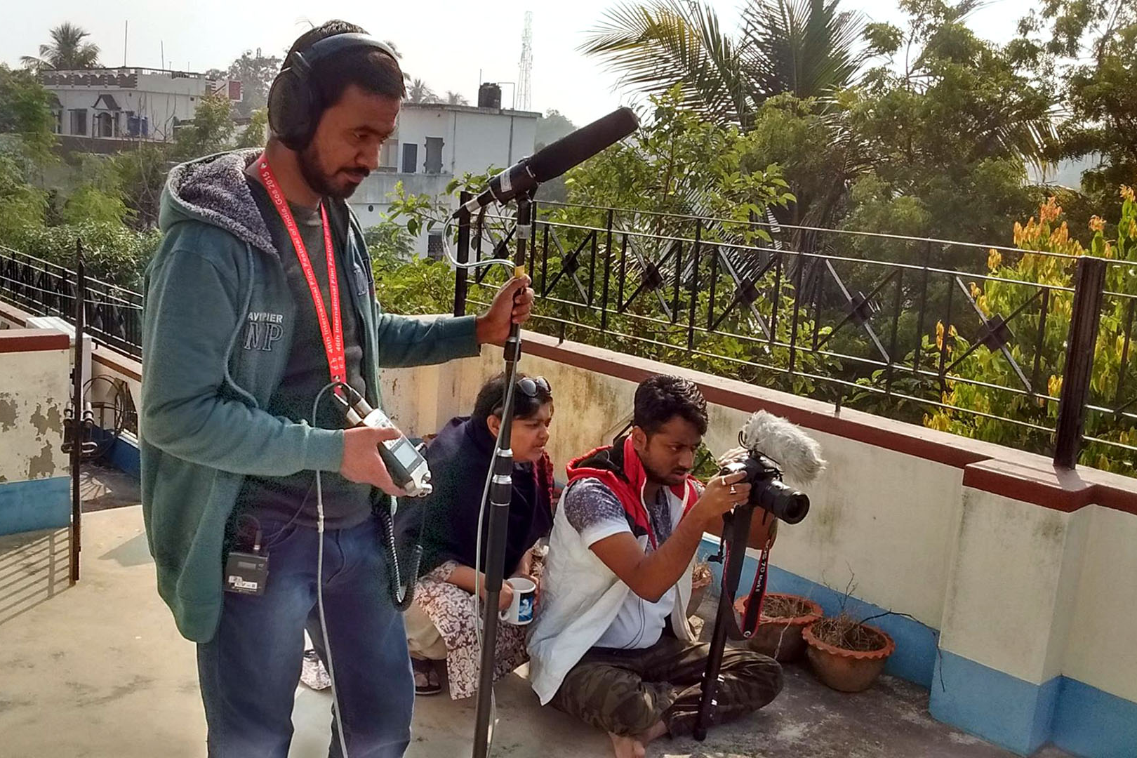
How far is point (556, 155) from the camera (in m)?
2.061
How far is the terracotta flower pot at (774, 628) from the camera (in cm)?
374.6
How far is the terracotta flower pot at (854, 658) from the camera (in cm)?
357.6
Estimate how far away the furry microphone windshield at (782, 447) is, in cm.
311.3
